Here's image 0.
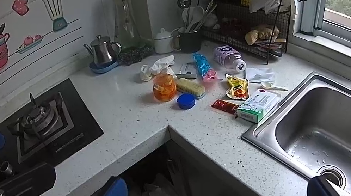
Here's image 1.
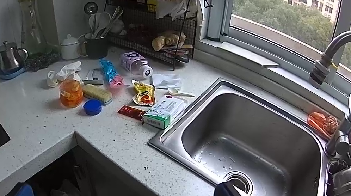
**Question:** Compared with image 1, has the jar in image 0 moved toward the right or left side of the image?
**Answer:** right

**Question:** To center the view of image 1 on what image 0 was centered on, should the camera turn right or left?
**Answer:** left

